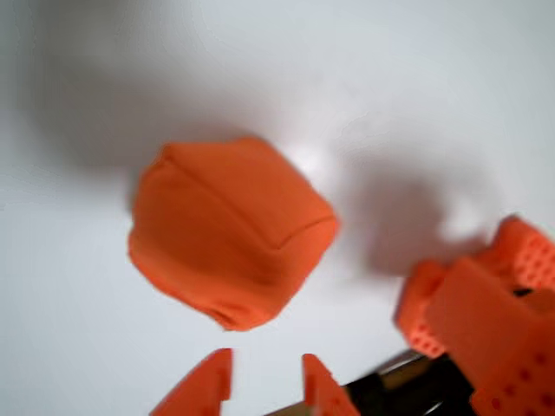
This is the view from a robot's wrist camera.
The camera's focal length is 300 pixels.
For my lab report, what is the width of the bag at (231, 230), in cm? Around 7.3 cm across.
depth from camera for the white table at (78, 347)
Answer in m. Close to 0.186 m.
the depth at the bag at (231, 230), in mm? 95 mm.
